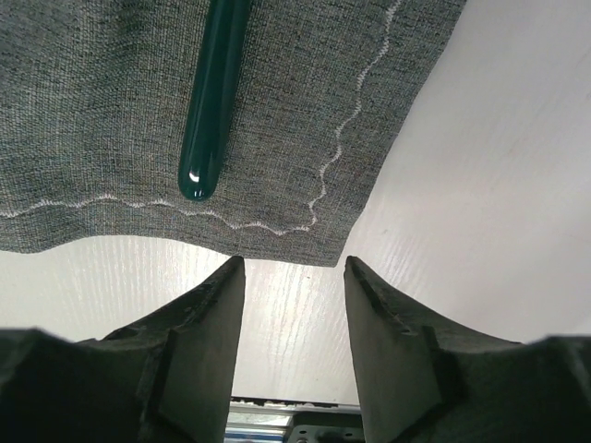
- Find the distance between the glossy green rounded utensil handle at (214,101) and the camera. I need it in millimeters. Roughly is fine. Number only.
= 129
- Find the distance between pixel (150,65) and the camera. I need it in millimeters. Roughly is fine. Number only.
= 128
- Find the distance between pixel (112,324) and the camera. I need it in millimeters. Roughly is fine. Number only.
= 218
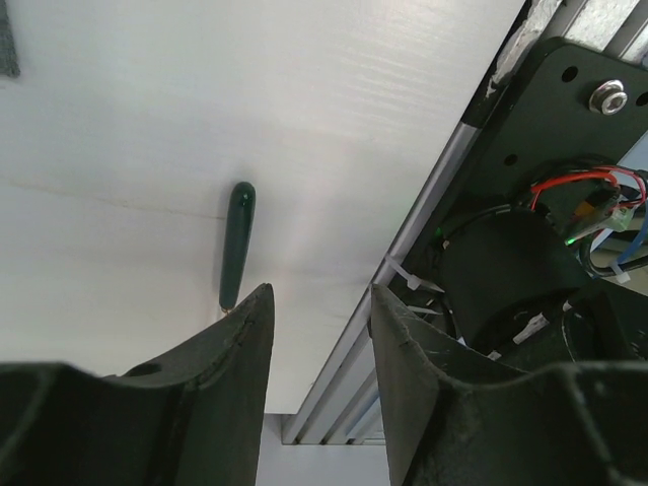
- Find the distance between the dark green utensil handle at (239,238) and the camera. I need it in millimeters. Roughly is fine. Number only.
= 197
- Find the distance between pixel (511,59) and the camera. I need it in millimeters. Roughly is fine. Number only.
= 158
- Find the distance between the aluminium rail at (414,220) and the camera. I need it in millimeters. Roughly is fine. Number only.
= 213
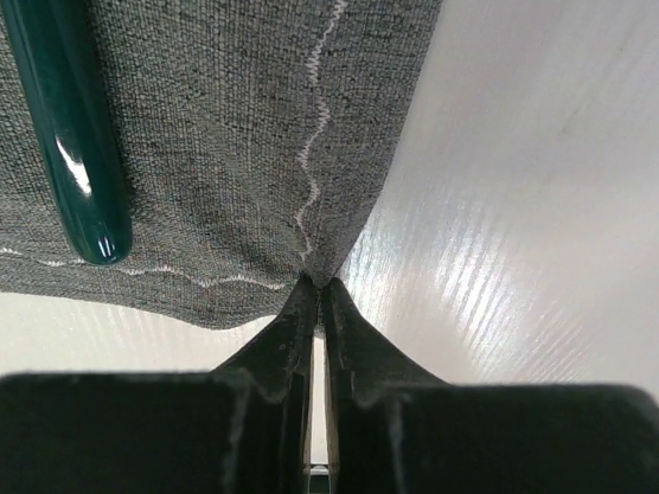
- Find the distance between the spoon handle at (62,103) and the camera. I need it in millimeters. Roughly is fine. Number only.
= 95
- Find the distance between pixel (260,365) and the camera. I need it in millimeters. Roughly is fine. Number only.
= 80
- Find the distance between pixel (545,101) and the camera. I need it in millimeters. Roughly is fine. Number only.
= 106
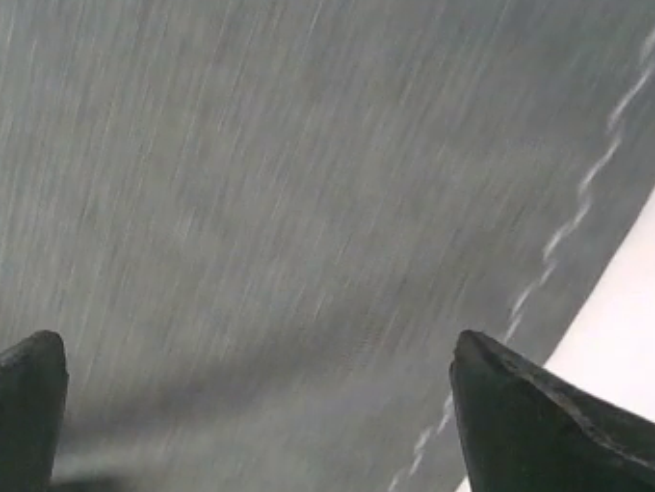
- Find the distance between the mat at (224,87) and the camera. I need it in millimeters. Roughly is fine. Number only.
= 238
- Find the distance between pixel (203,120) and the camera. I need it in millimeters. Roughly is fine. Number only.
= 242
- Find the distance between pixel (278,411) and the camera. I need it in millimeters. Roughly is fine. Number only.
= 284
